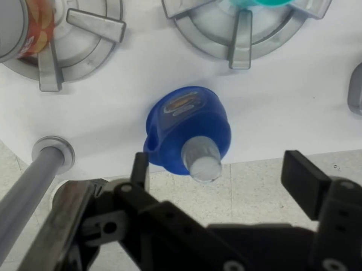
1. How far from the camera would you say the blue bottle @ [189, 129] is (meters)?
Approximately 0.204 m.
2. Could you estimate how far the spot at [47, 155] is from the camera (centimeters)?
Close to 27.0 cm.
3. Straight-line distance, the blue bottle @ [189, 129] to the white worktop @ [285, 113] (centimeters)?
Roughly 13.7 cm in a straight line.
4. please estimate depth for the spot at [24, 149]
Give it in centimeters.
I'd estimate 29.0 cm.
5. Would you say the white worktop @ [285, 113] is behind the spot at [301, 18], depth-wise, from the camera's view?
yes
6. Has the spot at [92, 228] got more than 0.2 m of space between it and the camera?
no
